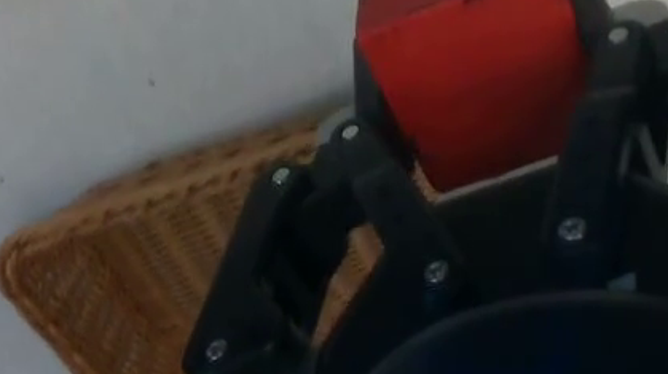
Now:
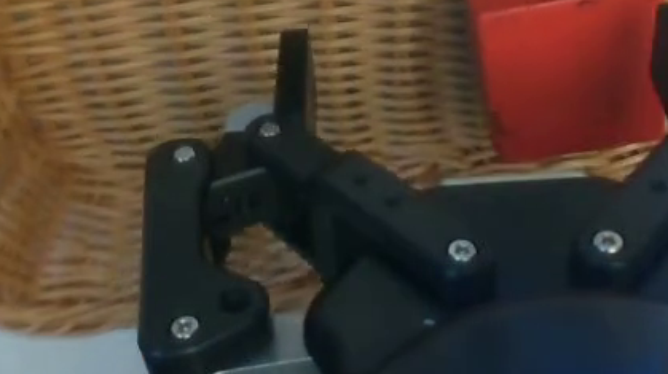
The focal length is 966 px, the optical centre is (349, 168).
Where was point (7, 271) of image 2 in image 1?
out of view
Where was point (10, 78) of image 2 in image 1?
[142, 312]
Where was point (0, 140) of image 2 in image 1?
[145, 344]
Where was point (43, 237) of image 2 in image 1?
out of view
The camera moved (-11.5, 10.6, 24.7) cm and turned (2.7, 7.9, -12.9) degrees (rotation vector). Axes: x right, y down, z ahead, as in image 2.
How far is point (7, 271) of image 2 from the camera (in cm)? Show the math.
Match in image 1: out of view, so can't triangulate
Estimated depth: about 33.2 cm
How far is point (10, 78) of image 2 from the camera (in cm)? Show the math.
Match in image 1: (142, 312)
Lens distortion: small
Without the rotation = (142, 312) rotated by (-2.7, -7.9, 12.9) degrees = (-38, 298)
Disparity in y = 298 - 78 = 220 px
Pixels from centre = 298 - 168 = 130 px
Depth = (focal length * move down - pixels from centre * move ahead) / disparity = (966 * 10.6 - 130 * 24.7) / 220 = (10239.6 - 3211) / 220 = 7028.6 / 220 = 31.9 cm
